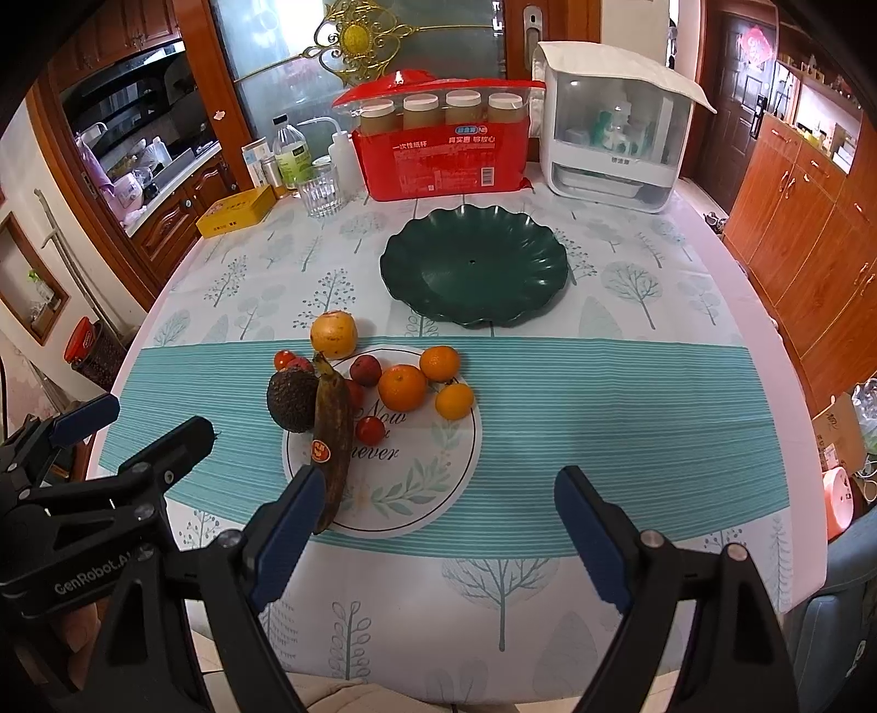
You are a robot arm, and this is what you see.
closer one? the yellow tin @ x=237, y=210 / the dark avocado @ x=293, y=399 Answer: dark avocado
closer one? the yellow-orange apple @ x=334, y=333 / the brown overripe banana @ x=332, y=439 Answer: brown overripe banana
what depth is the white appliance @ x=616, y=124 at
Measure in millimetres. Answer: 378
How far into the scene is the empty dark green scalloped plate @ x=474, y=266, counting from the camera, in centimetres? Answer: 42.4
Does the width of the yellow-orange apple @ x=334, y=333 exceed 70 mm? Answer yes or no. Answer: No
